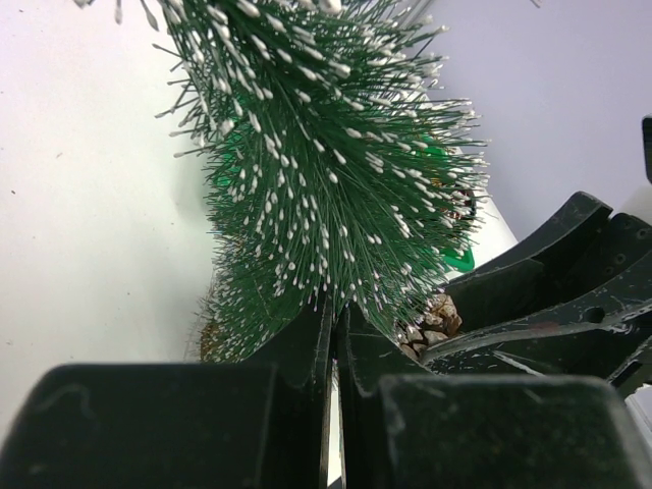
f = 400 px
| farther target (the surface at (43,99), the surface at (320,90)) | The surface at (43,99) |
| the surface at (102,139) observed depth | 16 inches |
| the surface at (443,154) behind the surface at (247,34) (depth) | 1 inch |
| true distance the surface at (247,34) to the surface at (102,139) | 15 inches |
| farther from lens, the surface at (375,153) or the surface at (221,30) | The surface at (375,153) |
